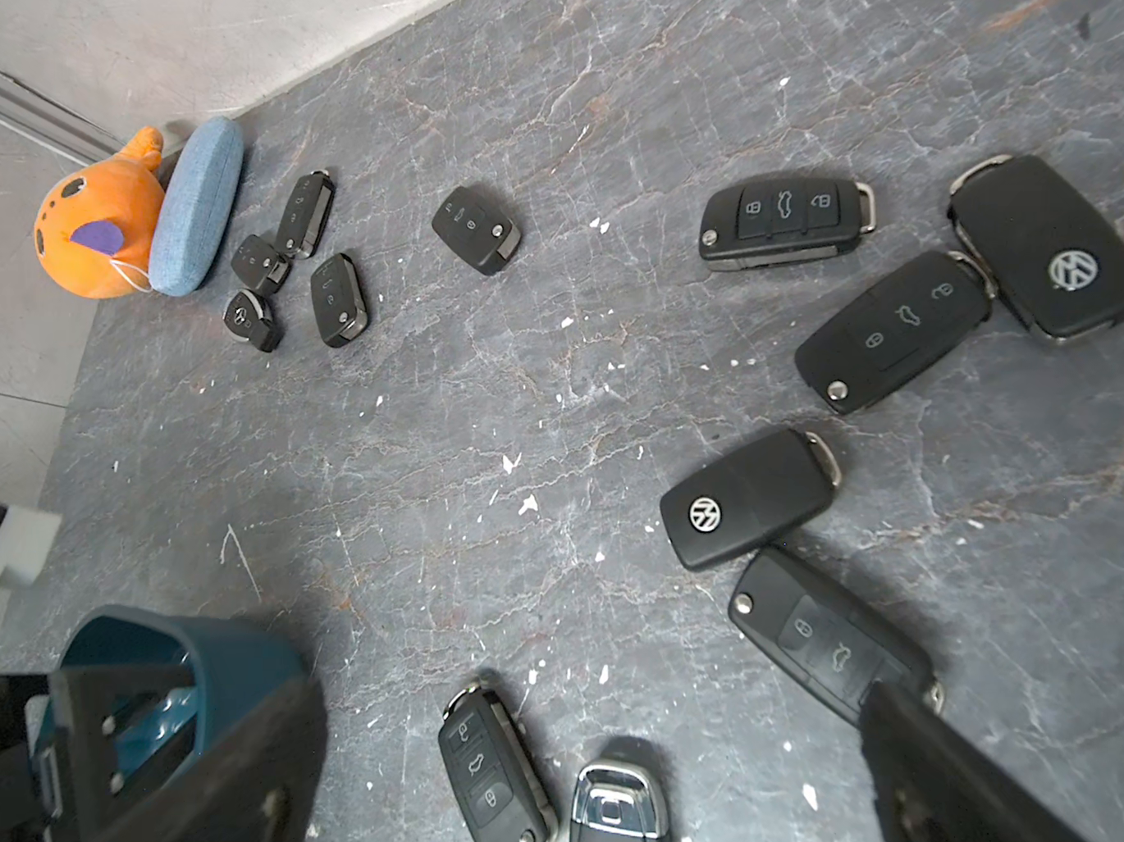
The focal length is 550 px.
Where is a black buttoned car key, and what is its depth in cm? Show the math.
Location: (791, 219)
Edge pixels: (780, 179), (791, 261)
Apparent size = √((791 - 780)² + (261 - 179)²) = 83 px
Actual size ≈ 3.3 cm
Distance = focal length · actual size / apparent size = 550 · 3.3 / 83 = 21.9 cm
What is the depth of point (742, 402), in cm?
23.6
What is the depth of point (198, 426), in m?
0.44
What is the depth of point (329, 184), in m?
0.42
